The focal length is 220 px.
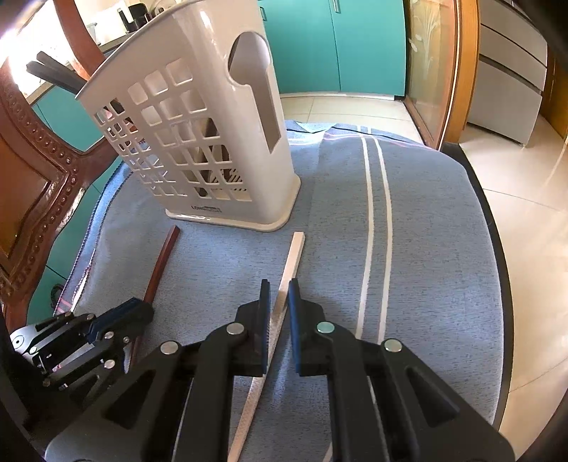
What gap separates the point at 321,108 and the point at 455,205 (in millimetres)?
1181

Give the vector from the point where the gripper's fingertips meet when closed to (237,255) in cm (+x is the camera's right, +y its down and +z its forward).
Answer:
(-3.2, -1.8, 2.4)

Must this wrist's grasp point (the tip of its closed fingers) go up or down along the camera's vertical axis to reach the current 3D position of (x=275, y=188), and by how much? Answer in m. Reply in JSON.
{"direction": "up", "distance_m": 0.063}

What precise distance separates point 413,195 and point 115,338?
0.225 meters

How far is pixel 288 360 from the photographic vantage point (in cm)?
10.4

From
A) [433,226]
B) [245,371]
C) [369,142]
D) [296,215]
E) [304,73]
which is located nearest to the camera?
[245,371]

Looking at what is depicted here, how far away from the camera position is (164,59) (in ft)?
0.208

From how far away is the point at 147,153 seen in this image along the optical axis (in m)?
0.125

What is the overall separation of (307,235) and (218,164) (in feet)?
0.243

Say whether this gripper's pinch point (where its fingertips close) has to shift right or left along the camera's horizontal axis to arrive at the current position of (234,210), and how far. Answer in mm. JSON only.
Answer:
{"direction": "left", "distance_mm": 35}

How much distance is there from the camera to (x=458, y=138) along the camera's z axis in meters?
0.740

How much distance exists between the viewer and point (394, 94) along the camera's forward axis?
1030mm

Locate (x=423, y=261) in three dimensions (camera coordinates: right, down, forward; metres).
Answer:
(0.087, 0.019, 0.112)

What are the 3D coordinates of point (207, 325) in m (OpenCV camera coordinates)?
(-0.047, 0.062, 0.126)

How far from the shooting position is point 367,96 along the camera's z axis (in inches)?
43.64

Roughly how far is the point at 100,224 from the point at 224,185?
20.0 centimetres

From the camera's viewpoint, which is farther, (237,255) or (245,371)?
(237,255)

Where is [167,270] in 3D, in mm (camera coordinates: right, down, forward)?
(-91, 32, 158)

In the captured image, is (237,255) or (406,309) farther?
(237,255)

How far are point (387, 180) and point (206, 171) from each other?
0.133m

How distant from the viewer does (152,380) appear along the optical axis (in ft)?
0.163

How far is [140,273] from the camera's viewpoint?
161mm

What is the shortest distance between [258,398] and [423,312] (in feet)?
0.335

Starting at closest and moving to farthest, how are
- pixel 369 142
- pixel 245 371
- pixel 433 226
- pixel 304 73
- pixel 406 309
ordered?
1. pixel 245 371
2. pixel 406 309
3. pixel 433 226
4. pixel 369 142
5. pixel 304 73

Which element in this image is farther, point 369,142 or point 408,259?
point 369,142

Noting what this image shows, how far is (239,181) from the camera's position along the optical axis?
131mm

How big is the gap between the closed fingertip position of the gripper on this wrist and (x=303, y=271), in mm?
17
